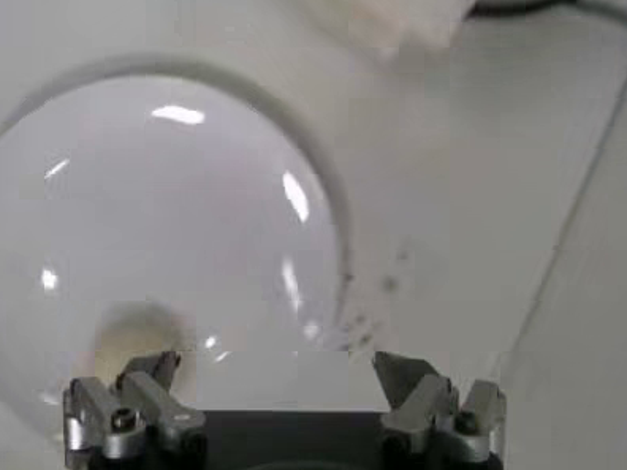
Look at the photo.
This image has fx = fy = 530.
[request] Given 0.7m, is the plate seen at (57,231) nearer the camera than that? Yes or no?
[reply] yes
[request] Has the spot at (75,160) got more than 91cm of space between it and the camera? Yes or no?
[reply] no
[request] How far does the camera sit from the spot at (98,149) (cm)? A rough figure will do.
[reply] 41cm
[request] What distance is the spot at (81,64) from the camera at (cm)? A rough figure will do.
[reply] 41cm
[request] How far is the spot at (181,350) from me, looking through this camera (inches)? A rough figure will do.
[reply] 18in
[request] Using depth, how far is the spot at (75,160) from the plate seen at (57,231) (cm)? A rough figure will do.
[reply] 6cm
